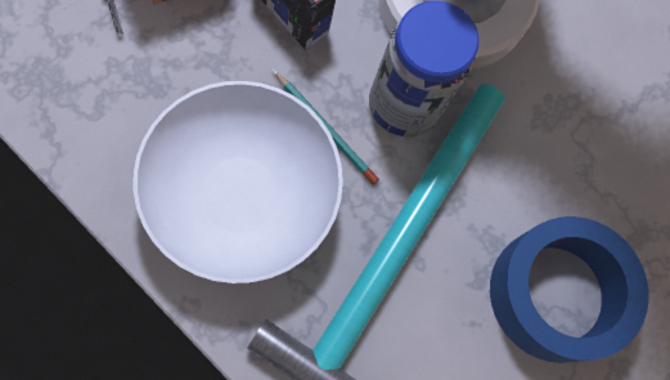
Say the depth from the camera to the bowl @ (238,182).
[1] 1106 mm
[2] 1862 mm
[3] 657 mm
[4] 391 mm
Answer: 3
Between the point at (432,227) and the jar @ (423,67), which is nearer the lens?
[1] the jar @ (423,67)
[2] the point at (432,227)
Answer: 1
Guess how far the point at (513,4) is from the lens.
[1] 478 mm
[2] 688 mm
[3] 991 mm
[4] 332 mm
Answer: 2
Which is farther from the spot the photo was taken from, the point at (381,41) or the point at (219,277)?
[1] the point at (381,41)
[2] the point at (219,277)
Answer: 1
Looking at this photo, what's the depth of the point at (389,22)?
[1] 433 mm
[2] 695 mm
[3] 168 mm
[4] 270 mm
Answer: 2
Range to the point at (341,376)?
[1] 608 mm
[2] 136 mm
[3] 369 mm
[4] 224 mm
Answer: 1
